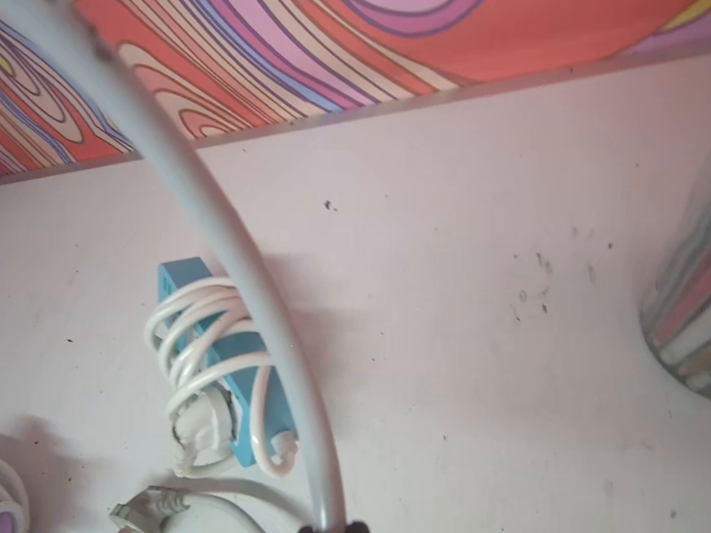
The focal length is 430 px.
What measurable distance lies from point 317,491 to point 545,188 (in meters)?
0.29

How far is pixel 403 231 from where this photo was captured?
33.9cm

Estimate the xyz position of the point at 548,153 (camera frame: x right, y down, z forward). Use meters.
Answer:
(0.142, -0.077, 0.335)

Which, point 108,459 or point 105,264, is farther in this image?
point 105,264

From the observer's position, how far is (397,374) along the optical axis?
0.915ft

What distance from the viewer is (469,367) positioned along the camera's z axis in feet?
0.87

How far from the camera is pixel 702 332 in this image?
19.4 cm

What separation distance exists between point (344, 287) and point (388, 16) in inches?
9.16

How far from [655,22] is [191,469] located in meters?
0.45

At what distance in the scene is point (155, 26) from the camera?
44.2cm

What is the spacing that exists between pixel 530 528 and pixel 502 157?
24.5cm

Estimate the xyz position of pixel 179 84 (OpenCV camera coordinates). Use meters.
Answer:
(-0.200, -0.189, 0.489)

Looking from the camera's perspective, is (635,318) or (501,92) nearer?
(635,318)

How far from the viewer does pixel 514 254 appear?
298mm

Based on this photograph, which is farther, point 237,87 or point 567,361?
point 237,87

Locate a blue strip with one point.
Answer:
(181, 275)

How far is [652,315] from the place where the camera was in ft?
0.75

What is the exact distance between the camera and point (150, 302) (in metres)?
0.40

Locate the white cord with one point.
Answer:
(210, 190)
